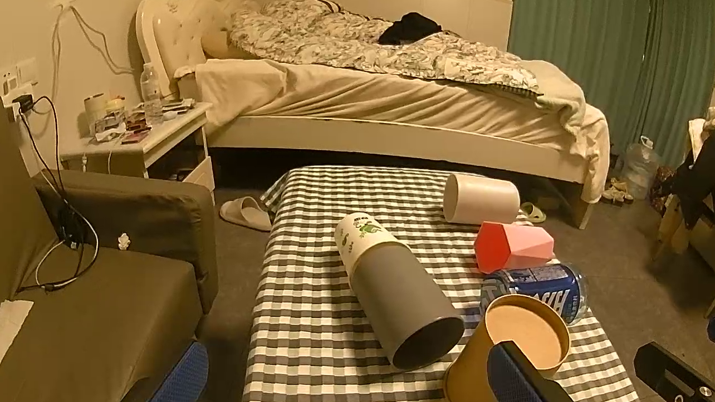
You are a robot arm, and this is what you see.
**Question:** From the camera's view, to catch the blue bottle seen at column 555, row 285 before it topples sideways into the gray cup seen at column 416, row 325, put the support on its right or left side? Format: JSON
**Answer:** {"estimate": "left"}

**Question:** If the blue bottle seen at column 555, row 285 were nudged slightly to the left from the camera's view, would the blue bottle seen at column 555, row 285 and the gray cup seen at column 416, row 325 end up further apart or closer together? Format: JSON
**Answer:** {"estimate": "closer together"}

